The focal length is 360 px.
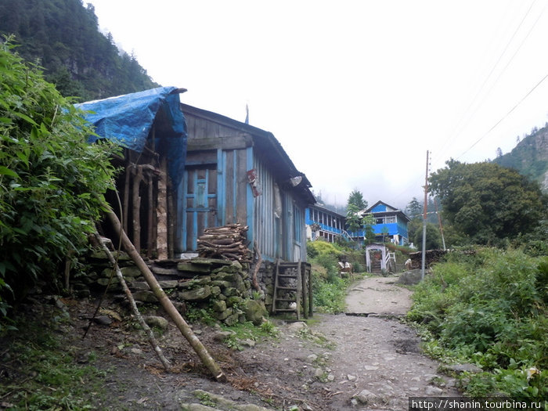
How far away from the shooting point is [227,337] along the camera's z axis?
5352 mm

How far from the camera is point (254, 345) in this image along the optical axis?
5.56m

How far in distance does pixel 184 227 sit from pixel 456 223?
24.9 metres

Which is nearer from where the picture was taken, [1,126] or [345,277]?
[1,126]

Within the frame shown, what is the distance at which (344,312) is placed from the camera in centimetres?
1205

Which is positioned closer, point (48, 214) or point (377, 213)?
point (48, 214)

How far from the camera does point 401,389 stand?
4422 millimetres

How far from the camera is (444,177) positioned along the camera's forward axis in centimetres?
2952

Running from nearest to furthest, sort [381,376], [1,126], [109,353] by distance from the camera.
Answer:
[1,126], [109,353], [381,376]

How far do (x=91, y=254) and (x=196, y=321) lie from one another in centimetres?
192

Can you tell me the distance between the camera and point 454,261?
701 inches

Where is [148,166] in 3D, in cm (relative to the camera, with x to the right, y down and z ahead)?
(-247, -77, 709)

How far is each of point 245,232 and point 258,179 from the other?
1624 mm

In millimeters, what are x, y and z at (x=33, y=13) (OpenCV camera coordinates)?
(-28041, -22341, 42000)

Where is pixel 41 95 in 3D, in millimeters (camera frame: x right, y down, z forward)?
(-1949, -917, 3018)

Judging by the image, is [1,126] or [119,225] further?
[119,225]

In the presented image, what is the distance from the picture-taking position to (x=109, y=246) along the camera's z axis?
599 cm

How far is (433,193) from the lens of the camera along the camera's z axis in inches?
1202

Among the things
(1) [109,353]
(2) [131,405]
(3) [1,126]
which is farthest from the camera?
(1) [109,353]

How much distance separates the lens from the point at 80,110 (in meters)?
3.29

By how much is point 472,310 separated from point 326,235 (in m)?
38.7

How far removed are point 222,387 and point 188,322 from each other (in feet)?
7.33

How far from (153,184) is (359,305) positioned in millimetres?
9460
